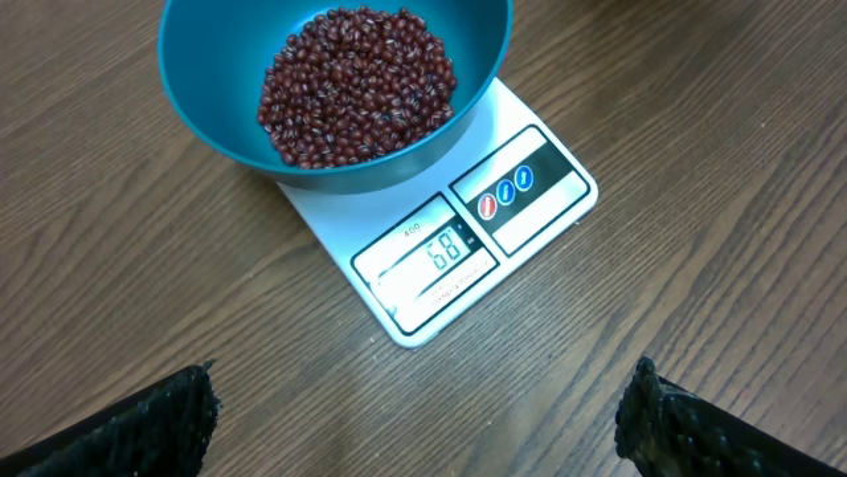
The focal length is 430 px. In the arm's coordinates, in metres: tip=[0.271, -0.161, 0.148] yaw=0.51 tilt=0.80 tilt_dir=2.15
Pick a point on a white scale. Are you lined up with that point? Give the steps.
White scale: at (428, 239)
Going straight down, the gripper lands at: (441, 391)
Gap right in the image ≈ -0.006 m
Gap up in the image ≈ 0.084 m
Image right, in the arm's axes = (cos(yaw), sin(yaw)) = (cos(0.51), sin(0.51)) = (0.873, 0.488)
Image up, in the arm's axes = (-sin(yaw), cos(yaw)) = (-0.488, 0.873)
Move = gap right × image right + gap up × image up = -0.006 × (0.873, 0.488) + 0.084 × (-0.488, 0.873) = (-0.046, 0.070) m
Goal = tip + move = (0.271, -0.161) + (-0.046, 0.070) = (0.225, -0.091) m
Length of the move = √((-0.046)² + 0.070²) = 0.084 m
Lined up (within 0.02 m)? 0.084 ≥ 0.02, so no
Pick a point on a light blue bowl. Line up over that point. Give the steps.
Light blue bowl: at (221, 35)
Going straight down, the gripper lands at: (441, 391)
Gap right in the image ≈ -0.117 m
Gap up in the image ≈ 0.184 m
Image right, in the arm's axes = (cos(yaw), sin(yaw)) = (cos(0.51), sin(0.51)) = (0.873, 0.488)
Image up, in the arm's axes = (-sin(yaw), cos(yaw)) = (-0.488, 0.873)
Move = gap right × image right + gap up × image up = -0.117 × (0.873, 0.488) + 0.184 × (-0.488, 0.873) = (-0.192, 0.104) m
Goal = tip + move = (0.271, -0.161) + (-0.192, 0.104) = (0.079, -0.057) m
Length of the move = √((-0.192)² + 0.104²) = 0.218 m
Already lined up (within 0.02 m)? 0.218 ≥ 0.02, so no
